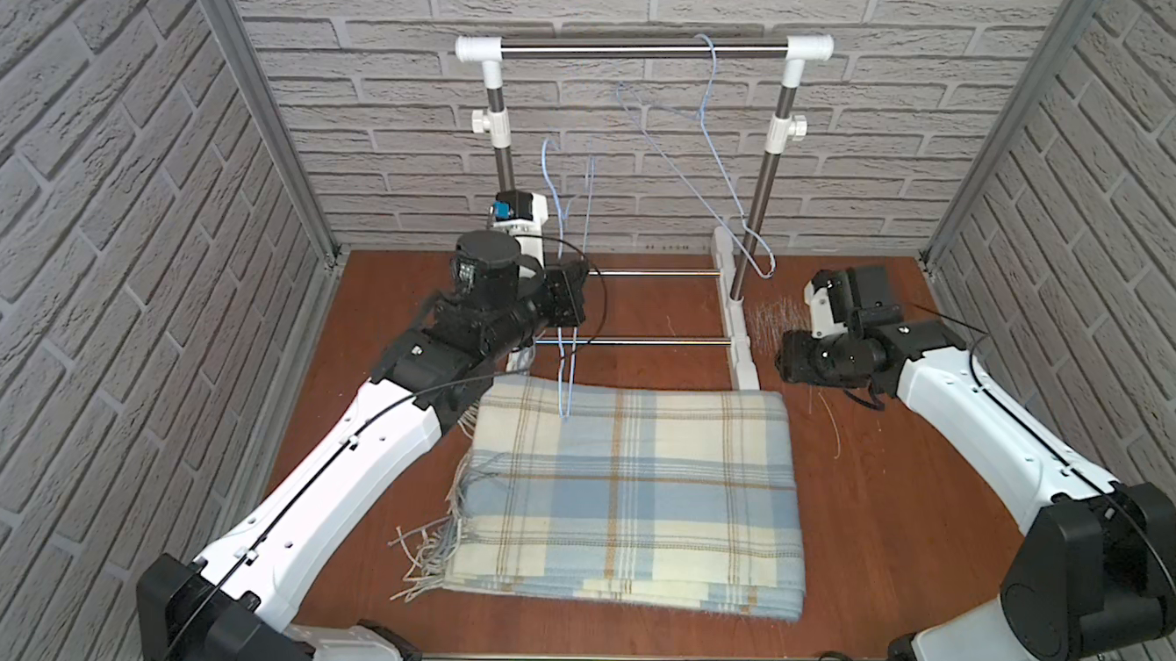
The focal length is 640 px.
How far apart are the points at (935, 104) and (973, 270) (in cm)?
31.8
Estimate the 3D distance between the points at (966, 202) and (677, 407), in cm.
66.8
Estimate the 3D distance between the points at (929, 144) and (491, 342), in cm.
89.3
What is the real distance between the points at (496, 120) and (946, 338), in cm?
57.1
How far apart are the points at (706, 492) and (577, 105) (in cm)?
62.3
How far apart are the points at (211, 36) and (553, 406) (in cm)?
72.0
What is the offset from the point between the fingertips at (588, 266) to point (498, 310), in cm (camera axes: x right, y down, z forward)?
-7.7, 5.2, -17.6
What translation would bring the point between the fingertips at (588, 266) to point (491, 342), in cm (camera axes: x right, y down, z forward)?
-8.6, 8.1, -16.1
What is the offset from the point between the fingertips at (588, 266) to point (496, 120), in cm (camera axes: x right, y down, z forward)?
-11.8, -19.0, 6.8
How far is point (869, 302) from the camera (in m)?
0.678
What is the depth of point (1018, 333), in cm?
102.6
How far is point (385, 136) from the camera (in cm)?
106.9
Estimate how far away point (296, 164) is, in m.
1.096
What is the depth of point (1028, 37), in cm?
93.8
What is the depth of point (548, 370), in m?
1.056
